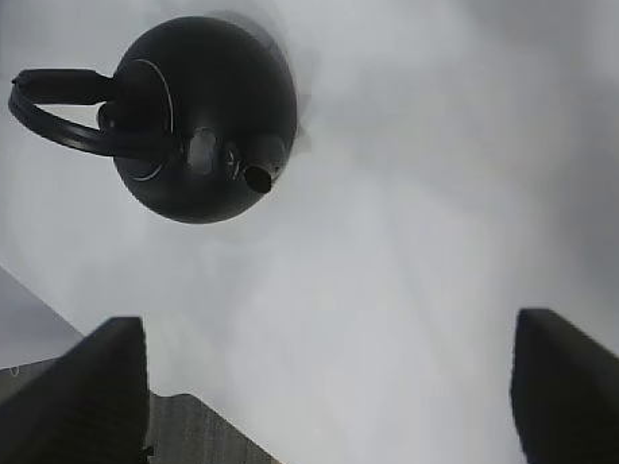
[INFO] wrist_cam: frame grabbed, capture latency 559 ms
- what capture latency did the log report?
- The log reported a capture latency of 559 ms.
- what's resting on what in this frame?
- The black kettle is resting on the white surface.
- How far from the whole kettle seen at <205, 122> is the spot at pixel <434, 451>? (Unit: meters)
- 0.217 m
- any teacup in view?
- No, no teacup here.
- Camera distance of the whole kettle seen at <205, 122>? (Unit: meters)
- 0.384 m
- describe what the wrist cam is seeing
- A black kettle with a looped handle and short spout sits on a plain white surface, with dark gripper fingers at the bottom corners.
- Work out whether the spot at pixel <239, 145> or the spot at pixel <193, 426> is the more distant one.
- The spot at pixel <193, 426>
